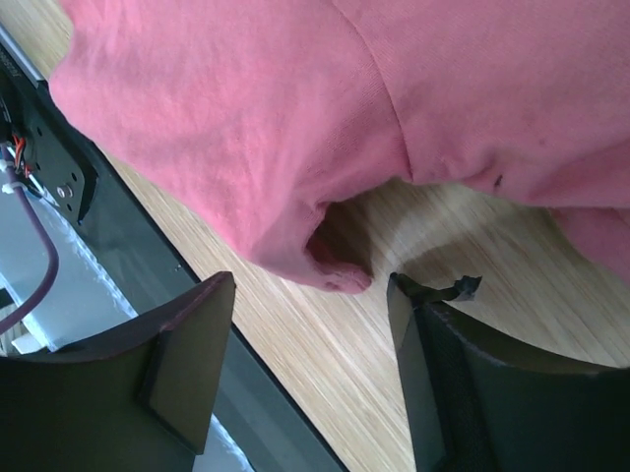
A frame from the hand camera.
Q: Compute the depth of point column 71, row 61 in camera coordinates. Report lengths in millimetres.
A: Close to 202 millimetres.
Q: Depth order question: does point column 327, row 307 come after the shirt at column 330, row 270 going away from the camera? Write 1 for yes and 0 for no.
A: 1
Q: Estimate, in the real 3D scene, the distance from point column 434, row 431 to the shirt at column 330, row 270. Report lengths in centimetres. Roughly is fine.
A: Close to 6 centimetres.
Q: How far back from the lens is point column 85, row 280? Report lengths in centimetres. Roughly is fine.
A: Depth: 36 centimetres.
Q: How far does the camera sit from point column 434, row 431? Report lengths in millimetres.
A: Somewhere near 94 millimetres.
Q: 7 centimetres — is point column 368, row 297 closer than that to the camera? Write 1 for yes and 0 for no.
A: 0
